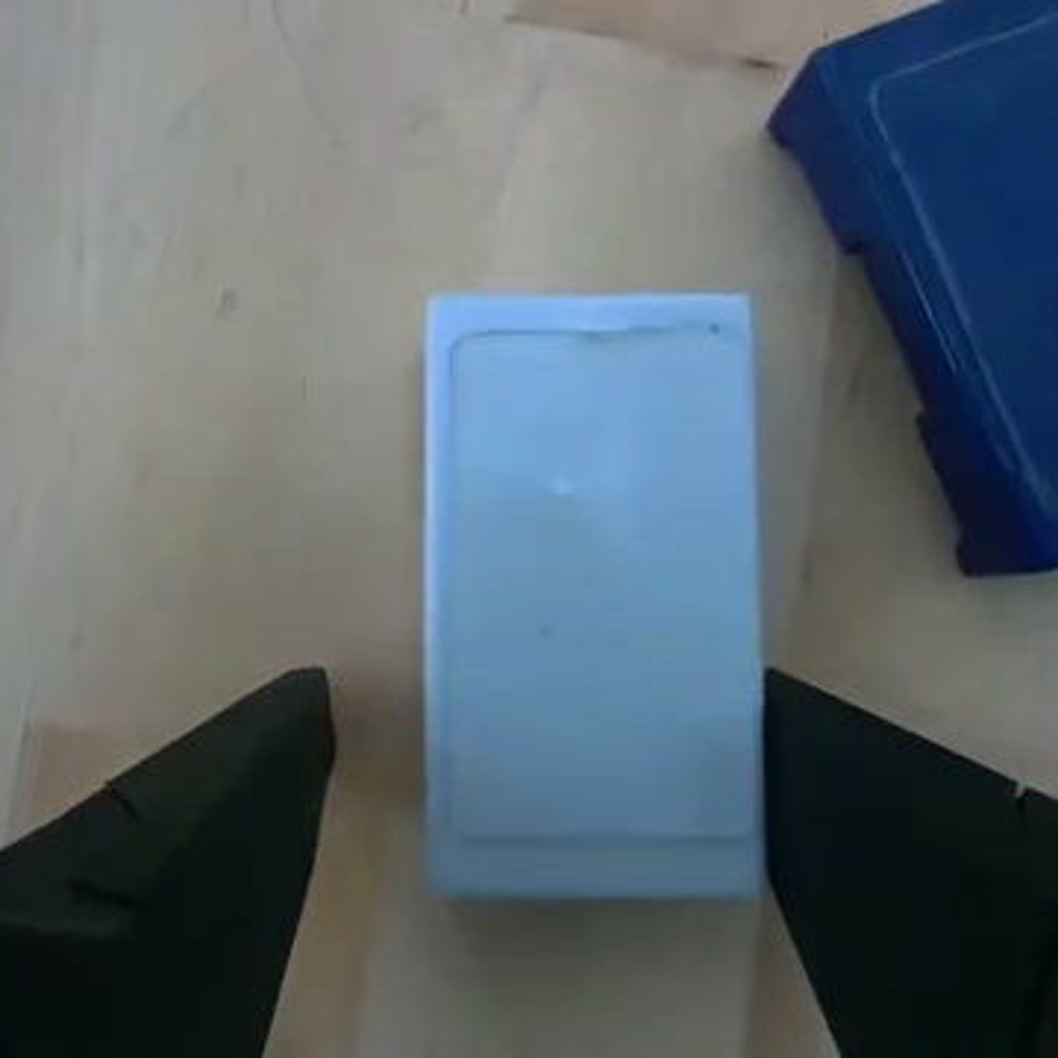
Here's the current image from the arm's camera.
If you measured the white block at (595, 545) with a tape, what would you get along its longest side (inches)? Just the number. 2.3
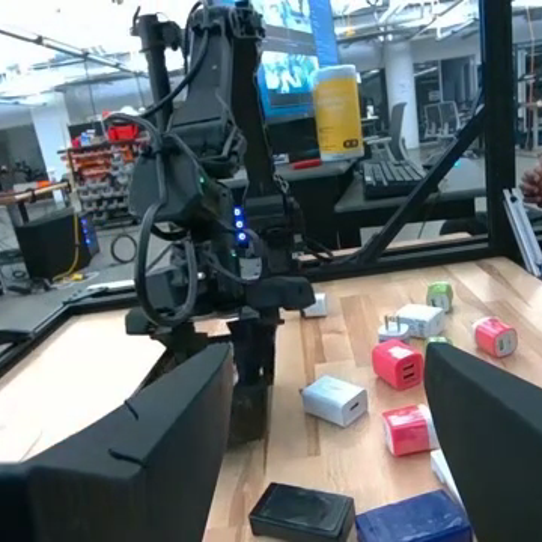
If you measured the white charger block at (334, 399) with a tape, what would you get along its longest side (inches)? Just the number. 2.3
